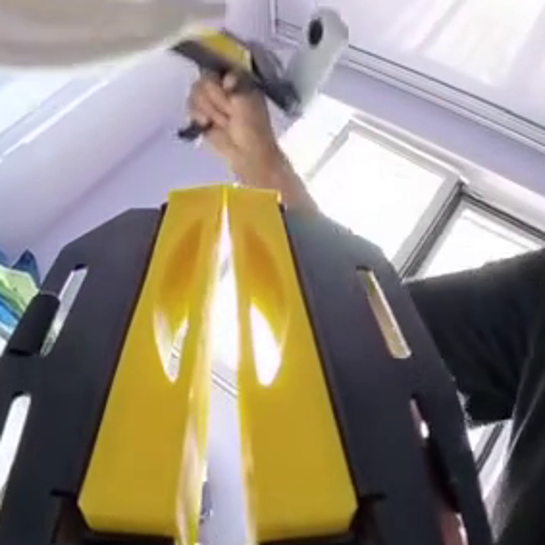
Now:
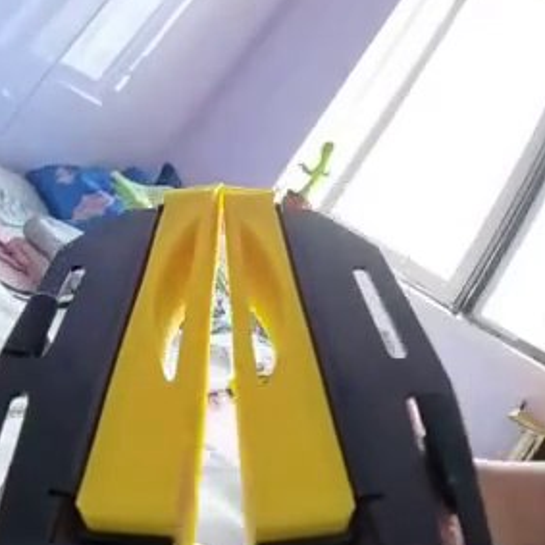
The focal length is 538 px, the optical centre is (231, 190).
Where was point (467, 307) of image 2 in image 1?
hidden
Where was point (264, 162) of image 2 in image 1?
hidden
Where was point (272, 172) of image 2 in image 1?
hidden
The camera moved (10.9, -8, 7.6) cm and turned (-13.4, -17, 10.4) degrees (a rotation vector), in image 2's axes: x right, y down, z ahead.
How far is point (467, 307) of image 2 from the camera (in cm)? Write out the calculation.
In image 1: hidden, so can't triangulate
Depth ~ 208.1 cm
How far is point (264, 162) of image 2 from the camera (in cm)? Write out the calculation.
In image 1: hidden, so can't triangulate
Depth ~ 257.1 cm
